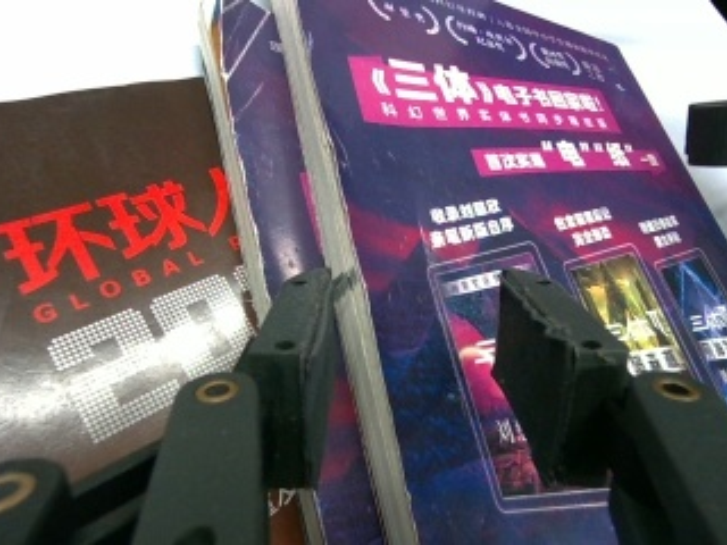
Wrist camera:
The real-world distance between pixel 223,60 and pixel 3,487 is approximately 11.6 cm.
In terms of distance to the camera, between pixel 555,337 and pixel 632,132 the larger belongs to pixel 632,132.
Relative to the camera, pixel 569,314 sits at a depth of 8.1 cm.
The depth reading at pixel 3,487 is 5.1 cm.
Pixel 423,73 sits 16.0 cm from the camera.
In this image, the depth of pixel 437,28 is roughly 17.6 cm.
